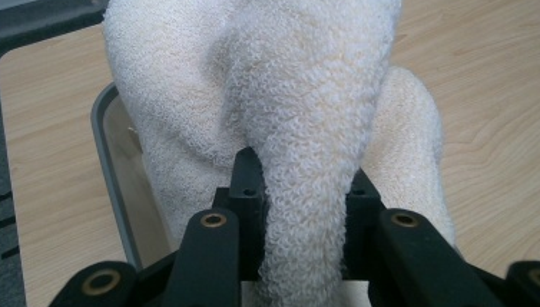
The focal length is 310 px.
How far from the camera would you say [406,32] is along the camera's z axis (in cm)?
41.2

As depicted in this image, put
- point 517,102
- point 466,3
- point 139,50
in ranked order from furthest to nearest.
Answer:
point 466,3
point 517,102
point 139,50

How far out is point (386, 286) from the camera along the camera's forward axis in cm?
7.1

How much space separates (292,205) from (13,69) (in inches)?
17.34

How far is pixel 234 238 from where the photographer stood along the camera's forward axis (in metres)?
0.065

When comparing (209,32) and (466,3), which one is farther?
(466,3)

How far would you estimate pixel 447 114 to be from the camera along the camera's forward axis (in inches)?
14.10

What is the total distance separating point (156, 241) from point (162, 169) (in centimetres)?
15.3

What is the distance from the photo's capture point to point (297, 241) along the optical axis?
0.076 meters

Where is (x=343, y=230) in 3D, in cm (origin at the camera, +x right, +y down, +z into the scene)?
(1.8, 1.9, 7.8)

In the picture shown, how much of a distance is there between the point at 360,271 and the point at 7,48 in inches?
59.50

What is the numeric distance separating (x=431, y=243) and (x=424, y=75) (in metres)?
0.371

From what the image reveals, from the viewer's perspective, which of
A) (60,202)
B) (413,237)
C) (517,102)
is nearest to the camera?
(413,237)

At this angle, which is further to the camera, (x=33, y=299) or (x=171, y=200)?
(x=33, y=299)

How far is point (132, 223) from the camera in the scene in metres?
0.214

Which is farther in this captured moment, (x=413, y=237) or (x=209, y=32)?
(x=209, y=32)

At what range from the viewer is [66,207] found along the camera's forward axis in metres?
0.294

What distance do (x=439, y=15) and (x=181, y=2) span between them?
42.6cm

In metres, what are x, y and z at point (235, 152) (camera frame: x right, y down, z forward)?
(-0.011, 0.000, 0.099)

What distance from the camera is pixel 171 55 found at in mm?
110

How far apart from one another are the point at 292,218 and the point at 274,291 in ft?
0.062

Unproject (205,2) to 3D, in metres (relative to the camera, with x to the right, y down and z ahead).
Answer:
(-0.026, -0.060, 0.122)

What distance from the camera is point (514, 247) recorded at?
0.296 metres
